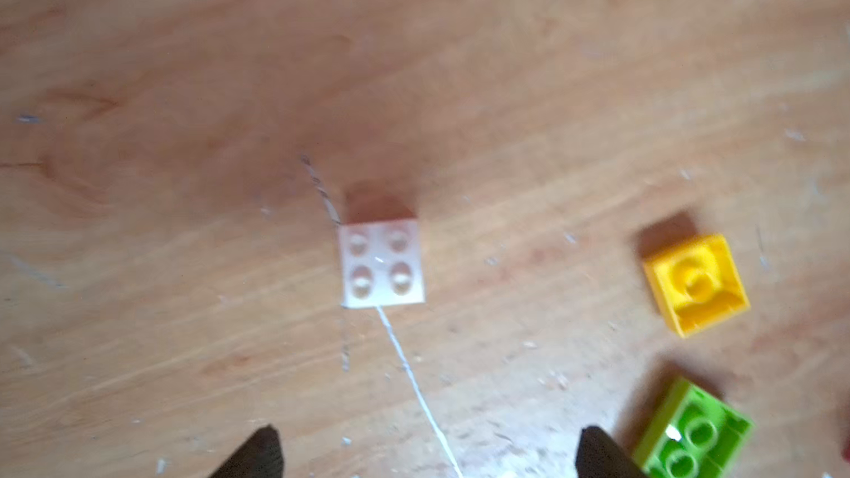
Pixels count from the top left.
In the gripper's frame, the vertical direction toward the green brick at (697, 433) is down.
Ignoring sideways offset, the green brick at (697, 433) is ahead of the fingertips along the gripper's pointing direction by 50 millimetres.
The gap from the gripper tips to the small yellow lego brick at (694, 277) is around 139 millimetres.
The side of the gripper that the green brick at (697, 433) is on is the right.
